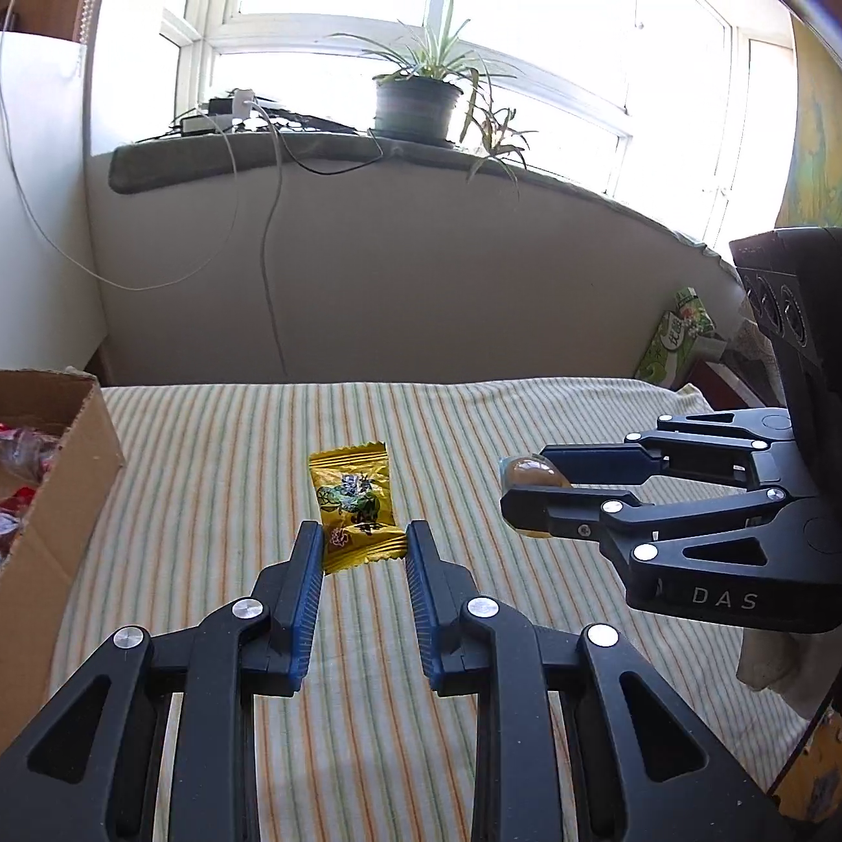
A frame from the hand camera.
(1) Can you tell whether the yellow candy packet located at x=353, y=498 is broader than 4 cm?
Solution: no
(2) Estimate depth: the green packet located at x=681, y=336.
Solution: Looks like 69.2 cm.
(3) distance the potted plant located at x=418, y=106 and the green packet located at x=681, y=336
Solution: It's about 74.8 cm.
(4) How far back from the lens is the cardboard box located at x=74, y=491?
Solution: 16.4 cm, roughly.
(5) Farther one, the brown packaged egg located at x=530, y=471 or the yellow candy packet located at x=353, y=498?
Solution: Farther: the brown packaged egg
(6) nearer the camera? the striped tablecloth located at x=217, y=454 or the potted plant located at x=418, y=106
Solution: The striped tablecloth is in front.
